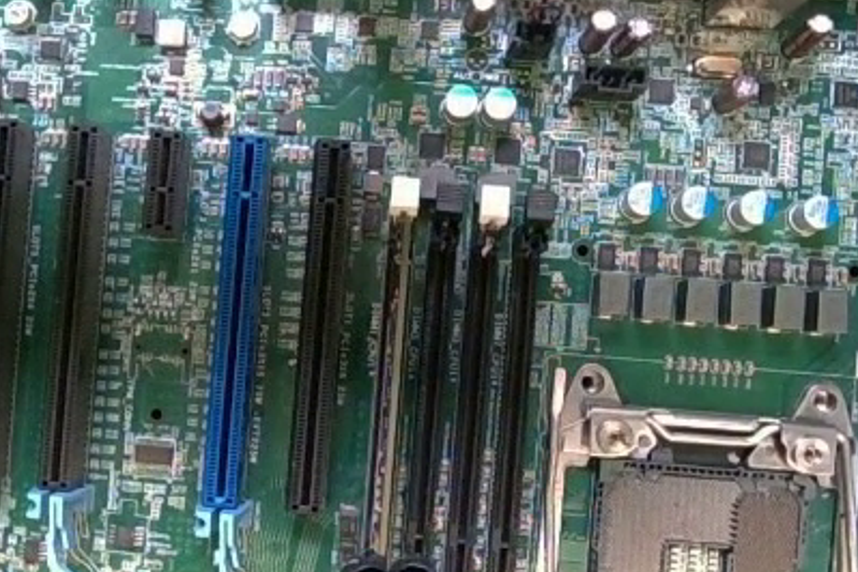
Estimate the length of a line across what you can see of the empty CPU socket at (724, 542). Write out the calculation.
Physical span ~ 6.1 cm
Edge pixels: (579, 535), (830, 548)
Span in the image = sqrt((830 - 579)**2 + (548 - 535)**2) = 251 px
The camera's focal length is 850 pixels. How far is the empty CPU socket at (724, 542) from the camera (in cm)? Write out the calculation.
Depth = focal length * physical span / span in the image = 850 * 6.1 / 251 = 20.7 cm
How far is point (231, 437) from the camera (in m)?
0.204
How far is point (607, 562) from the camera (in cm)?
20.4
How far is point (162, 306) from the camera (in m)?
0.214
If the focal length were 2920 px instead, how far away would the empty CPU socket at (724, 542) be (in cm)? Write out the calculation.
Depth = focal length * physical span / span in the image = 2920 * 6.1 / 251 = 71.0 cm
